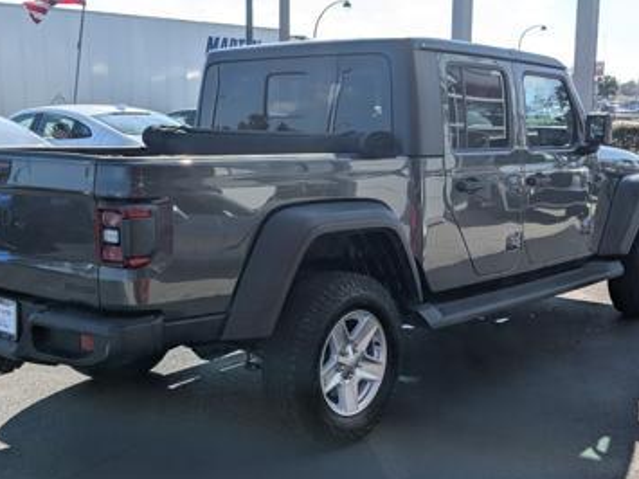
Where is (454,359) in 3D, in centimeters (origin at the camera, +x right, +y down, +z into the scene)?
(86, 76, 575)

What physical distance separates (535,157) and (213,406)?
242cm

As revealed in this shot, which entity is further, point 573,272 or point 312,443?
point 573,272

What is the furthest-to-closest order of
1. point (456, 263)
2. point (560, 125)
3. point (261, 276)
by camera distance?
point (560, 125) > point (456, 263) > point (261, 276)

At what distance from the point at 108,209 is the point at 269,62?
220 centimetres

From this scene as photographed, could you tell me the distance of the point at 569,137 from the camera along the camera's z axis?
6.03m

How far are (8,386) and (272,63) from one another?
241 centimetres

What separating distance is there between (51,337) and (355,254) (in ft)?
5.08

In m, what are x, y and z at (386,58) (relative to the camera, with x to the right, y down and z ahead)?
(0.34, -0.93, 4.71)

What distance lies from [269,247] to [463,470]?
4.34 feet

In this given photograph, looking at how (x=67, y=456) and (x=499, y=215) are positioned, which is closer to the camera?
(x=67, y=456)

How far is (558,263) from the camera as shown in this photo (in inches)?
234

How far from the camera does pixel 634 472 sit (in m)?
4.01

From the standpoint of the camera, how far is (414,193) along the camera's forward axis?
4.52 metres

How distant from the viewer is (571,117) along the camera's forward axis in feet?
19.9

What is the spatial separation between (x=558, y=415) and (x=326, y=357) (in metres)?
1.39

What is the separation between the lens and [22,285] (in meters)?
3.82

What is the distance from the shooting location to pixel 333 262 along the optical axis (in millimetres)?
4397

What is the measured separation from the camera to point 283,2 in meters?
17.4

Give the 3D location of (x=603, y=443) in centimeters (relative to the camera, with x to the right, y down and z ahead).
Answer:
(135, 97, 433)

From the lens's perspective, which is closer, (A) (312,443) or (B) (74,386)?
(A) (312,443)

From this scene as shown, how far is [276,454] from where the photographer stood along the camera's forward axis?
4.19 meters

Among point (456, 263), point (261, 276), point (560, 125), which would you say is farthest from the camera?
point (560, 125)
